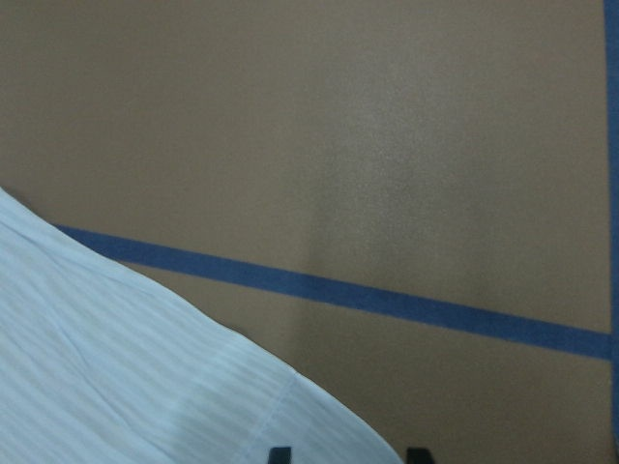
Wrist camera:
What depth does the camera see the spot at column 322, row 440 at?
about 159 millimetres

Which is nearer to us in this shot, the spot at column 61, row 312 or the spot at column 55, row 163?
the spot at column 61, row 312

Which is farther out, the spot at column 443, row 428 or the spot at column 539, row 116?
the spot at column 539, row 116

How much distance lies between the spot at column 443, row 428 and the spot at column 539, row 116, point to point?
about 145 millimetres

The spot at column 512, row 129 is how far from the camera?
about 206 millimetres

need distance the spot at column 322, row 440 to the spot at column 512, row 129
about 157 millimetres

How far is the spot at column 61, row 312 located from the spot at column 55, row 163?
about 74 millimetres

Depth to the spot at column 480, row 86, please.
about 216 millimetres

